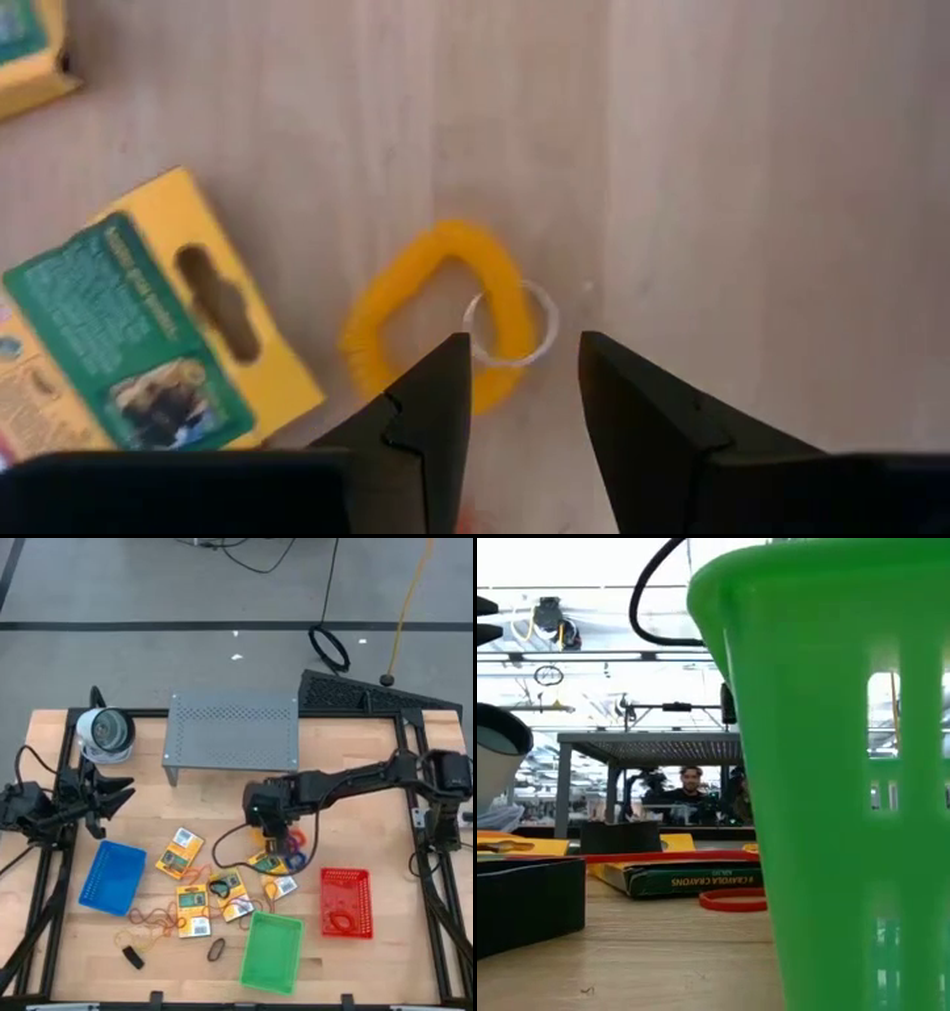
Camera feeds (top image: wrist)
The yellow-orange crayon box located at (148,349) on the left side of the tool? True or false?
True.
